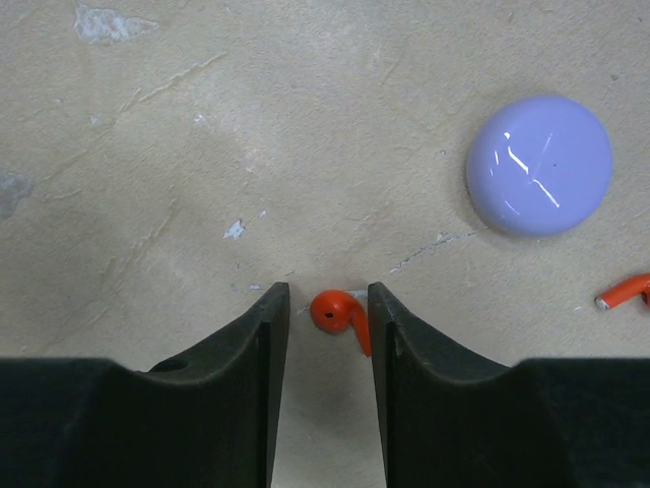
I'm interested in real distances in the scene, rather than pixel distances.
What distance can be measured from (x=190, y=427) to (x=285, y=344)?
0.275ft

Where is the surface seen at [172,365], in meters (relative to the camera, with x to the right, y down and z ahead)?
(-0.030, 0.022, 0.074)

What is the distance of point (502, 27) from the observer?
5.81 inches

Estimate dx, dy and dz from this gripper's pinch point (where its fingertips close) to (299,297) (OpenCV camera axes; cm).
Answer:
(-1.1, 0.3, 0.5)

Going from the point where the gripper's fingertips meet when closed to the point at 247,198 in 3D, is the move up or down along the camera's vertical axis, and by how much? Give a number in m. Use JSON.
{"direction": "up", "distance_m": 0.035}

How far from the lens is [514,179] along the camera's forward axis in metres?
0.133

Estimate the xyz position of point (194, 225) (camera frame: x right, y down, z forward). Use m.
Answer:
(-0.052, -0.009, 0.150)

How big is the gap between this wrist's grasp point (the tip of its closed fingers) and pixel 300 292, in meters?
0.012

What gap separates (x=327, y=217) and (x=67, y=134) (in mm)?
101

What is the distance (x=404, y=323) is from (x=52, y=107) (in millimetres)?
147

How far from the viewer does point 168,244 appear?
151 mm

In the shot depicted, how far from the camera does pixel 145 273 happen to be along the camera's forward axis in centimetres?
15.1

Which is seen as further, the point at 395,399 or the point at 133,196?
the point at 133,196

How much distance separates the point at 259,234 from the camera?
15.2 centimetres

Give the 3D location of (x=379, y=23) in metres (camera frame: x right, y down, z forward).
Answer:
(0.018, -0.083, 0.146)

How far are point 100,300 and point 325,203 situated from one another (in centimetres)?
9.4

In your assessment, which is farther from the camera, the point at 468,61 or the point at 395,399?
the point at 468,61

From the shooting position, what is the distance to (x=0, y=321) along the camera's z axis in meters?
0.151

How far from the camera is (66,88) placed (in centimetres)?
14.4

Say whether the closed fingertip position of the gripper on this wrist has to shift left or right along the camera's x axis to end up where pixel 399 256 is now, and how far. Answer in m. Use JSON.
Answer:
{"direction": "right", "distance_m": 0.027}

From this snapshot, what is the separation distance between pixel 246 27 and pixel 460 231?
0.361ft

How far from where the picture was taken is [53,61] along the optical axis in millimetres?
143

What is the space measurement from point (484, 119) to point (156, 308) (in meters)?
0.145

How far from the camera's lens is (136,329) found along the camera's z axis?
0.153 m

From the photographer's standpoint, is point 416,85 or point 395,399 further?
point 416,85
